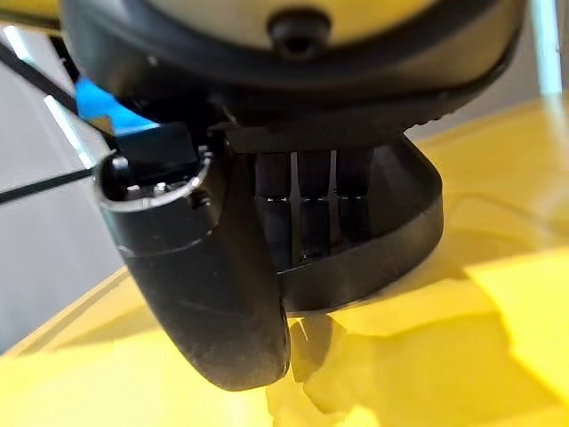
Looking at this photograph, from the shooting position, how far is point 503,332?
99 mm

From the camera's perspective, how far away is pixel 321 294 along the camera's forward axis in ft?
0.413

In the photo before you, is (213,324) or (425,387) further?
(425,387)

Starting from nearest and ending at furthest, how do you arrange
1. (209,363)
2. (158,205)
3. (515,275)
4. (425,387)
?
(158,205), (209,363), (425,387), (515,275)

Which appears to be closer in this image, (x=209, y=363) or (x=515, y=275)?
(x=209, y=363)

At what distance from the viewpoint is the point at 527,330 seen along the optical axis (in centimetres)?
9.7

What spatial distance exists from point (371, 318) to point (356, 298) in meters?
0.011

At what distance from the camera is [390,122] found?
0.061 meters

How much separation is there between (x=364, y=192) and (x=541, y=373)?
0.093 m

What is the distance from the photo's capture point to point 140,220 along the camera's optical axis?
0.047 meters

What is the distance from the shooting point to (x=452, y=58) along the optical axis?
0.150 ft

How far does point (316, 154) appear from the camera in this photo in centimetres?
12.8

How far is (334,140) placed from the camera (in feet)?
0.236

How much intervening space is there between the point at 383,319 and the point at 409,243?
0.125 ft

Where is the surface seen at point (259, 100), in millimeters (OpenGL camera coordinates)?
(-5, 23, -52)

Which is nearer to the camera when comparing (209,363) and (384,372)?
(209,363)

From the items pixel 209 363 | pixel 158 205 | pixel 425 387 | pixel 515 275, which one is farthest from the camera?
pixel 515 275

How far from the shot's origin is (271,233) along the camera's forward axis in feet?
0.433

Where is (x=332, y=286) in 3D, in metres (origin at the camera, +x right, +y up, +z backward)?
(0.022, -0.030, -0.125)

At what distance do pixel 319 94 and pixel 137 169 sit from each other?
0.039m

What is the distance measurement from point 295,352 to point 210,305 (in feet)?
0.274

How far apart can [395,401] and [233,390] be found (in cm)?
5.7

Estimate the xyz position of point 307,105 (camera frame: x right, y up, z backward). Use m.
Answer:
(0.005, 0.023, -0.054)
